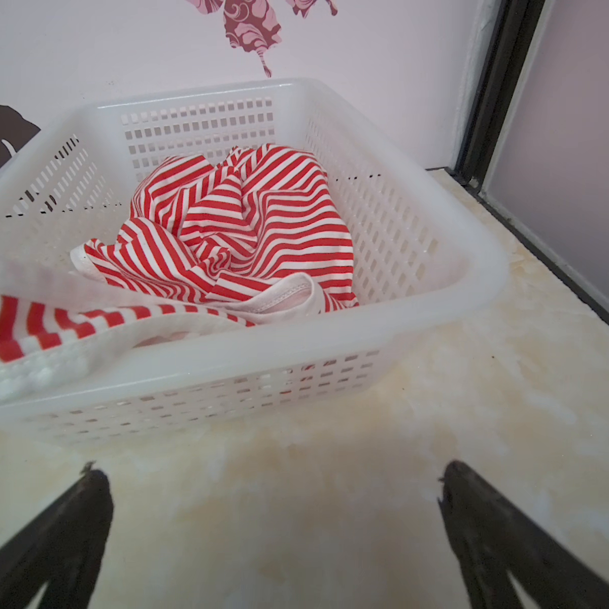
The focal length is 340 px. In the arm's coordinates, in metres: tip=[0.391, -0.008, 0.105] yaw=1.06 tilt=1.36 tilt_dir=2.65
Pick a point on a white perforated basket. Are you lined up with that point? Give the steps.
White perforated basket: pixel (430, 263)
Going straight down, the gripper lands at: (296, 591)
Error right in the picture ≈ 0.076 m
Error up in the picture ≈ 0.104 m
Picture right, in the arm's axes = (cos(yaw), sin(yaw)) = (cos(1.06), sin(1.06)) = (0.489, 0.872)
Picture up, in the arm's axes = (-sin(yaw), cos(yaw)) = (-0.872, 0.489)
Move = error right × picture right + error up × picture up = 0.076 × (0.489, 0.872) + 0.104 × (-0.872, 0.489) = (-0.054, 0.117) m
Goal = tip + move = (0.391, -0.008) + (-0.054, 0.117) = (0.337, 0.109) m
Distance to move = √((-0.054)² + 0.117²) = 0.129 m
Lined up (within 0.02 m)? 0.129 ≥ 0.02, so no
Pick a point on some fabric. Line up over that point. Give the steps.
Fabric: pixel (230, 227)
Going straight down, the gripper lands at: (296, 591)
Error right in the picture ≈ -0.042 m
Error up in the picture ≈ 0.191 m
Picture right, in the arm's axes = (cos(yaw), sin(yaw)) = (cos(1.06), sin(1.06)) = (0.489, 0.872)
Picture up, in the arm's axes = (-sin(yaw), cos(yaw)) = (-0.872, 0.489)
Move = error right × picture right + error up × picture up = -0.042 × (0.489, 0.872) + 0.191 × (-0.872, 0.489) = (-0.187, 0.057) m
Goal = tip + move = (0.391, -0.008) + (-0.187, 0.057) = (0.204, 0.049) m
Distance to move = √((-0.187)² + 0.057²) = 0.195 m
Lined up already (within 0.02 m)? 0.195 ≥ 0.02, so no
